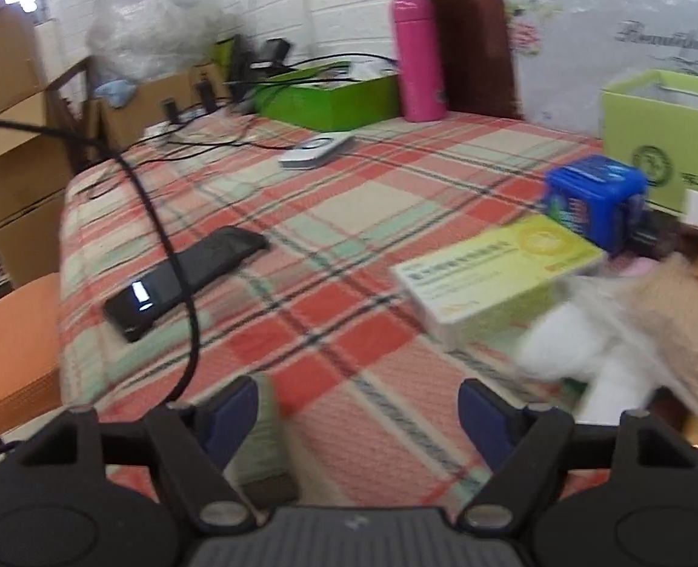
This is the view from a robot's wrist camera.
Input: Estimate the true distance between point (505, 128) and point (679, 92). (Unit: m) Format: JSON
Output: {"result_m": 0.232}
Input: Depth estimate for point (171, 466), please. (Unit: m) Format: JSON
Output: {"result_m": 0.068}
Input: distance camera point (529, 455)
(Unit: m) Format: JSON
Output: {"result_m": 0.072}
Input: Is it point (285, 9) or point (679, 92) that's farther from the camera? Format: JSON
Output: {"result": "point (285, 9)"}
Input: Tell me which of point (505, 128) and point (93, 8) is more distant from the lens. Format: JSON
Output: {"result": "point (93, 8)"}
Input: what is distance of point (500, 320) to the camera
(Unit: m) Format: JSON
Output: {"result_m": 0.232}
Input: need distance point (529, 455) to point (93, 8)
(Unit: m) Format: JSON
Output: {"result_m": 2.434}
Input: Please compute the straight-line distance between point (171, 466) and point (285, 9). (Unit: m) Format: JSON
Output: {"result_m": 1.119}
